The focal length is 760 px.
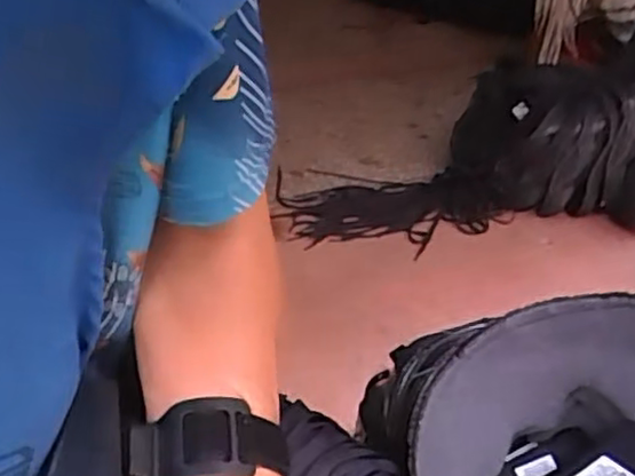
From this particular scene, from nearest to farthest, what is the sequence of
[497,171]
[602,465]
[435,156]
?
1. [602,465]
2. [497,171]
3. [435,156]

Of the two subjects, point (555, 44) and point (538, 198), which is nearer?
point (538, 198)

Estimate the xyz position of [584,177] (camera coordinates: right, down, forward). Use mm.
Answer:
(493, -111, 1419)

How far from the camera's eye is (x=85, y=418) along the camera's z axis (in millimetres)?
316

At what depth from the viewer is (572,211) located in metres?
1.454

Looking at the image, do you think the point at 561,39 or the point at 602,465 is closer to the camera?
the point at 602,465

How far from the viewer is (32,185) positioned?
0.263m

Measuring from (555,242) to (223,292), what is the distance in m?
1.135

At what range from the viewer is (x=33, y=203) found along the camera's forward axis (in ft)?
0.875

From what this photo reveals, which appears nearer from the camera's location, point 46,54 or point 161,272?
point 46,54

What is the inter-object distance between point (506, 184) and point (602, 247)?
20.3 centimetres

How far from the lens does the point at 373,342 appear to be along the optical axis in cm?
113.8

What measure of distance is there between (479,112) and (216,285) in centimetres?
126.0

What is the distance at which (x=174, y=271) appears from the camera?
351 millimetres

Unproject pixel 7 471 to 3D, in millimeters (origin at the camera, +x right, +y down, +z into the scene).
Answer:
(-113, 86, 277)

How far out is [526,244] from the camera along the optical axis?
4.520 feet

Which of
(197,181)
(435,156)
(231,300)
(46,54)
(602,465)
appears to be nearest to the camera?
(46,54)

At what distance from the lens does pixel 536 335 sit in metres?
0.428

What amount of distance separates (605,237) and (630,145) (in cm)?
17.3

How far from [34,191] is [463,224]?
1181mm

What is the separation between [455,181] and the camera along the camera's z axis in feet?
4.765

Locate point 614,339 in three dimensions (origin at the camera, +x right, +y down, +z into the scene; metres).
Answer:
(0.164, 0.056, 0.424)

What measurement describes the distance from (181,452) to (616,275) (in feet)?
3.762
